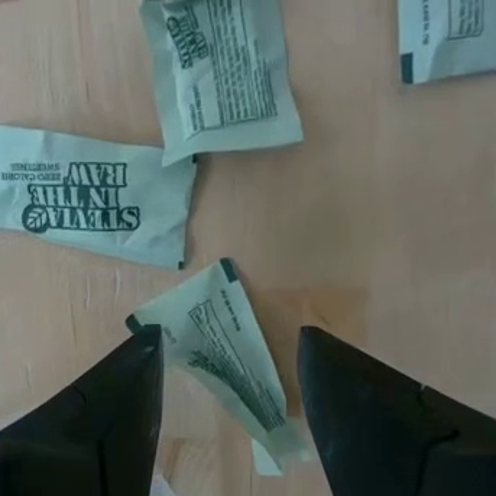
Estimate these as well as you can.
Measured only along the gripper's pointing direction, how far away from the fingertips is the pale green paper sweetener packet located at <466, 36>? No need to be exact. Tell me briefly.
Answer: 0.02 meters more.
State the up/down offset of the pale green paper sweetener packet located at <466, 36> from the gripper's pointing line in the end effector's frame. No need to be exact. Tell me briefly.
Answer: Just 0.07 meters up.
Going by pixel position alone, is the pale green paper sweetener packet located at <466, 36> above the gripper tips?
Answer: Yes.
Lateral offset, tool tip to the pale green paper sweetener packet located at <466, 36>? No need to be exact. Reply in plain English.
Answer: For the pale green paper sweetener packet located at <466, 36>: 0.05 meters to the right.
